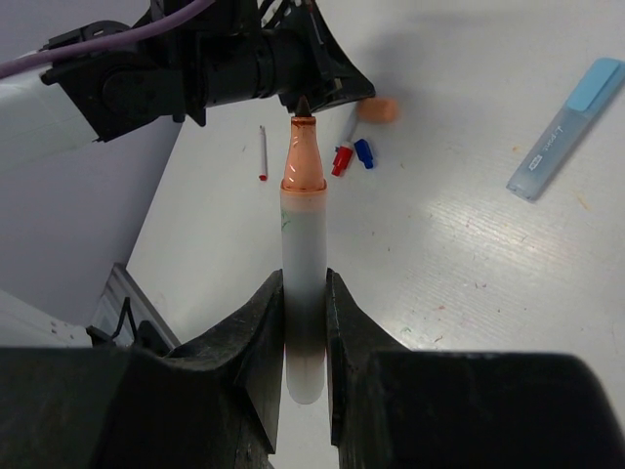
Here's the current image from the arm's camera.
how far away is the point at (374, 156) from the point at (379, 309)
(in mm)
roughly 164 millimetres
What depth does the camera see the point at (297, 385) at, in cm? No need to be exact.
roughly 13 centimetres
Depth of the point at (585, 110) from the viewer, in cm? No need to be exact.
roughly 29 centimetres
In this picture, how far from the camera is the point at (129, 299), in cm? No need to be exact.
roughly 70 centimetres
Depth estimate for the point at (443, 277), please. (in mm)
roughly 344 millimetres
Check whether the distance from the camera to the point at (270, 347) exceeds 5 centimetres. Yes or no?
yes
